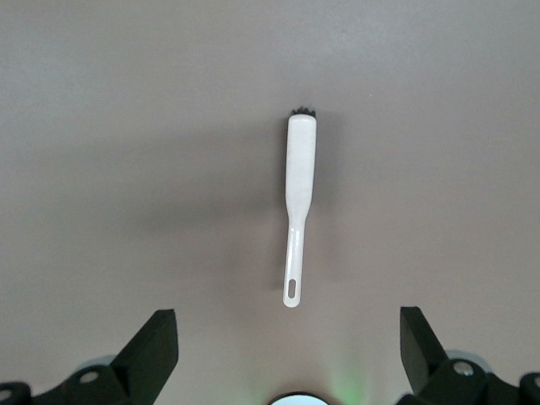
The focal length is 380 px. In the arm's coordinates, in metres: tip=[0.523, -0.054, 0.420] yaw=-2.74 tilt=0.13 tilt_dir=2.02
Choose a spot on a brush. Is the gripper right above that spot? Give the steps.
Brush: pixel (300, 165)
Spot straight below the gripper: (301, 153)
Offset right in the picture ≈ -0.002 m
Offset up in the picture ≈ -0.017 m
Picture right, in the arm's axes = (cos(yaw), sin(yaw)) = (cos(-2.74), sin(-2.74)) = (-0.920, -0.391)
Picture up, in the arm's axes = (-sin(yaw), cos(yaw)) = (0.391, -0.920)
Move = offset right * picture right + offset up * picture up = -0.002 * (-0.920, -0.391) + (-0.017) * (0.391, -0.920) = (-0.005, 0.016) m
New position = tip + move = (0.523, -0.054) + (-0.005, 0.016) = (0.518, -0.038) m
Length of the move = sqrt((-0.005)^2 + 0.016^2) = 0.017 m
Lined up (within 0.02 m)? 0.017 < 0.02, so yes
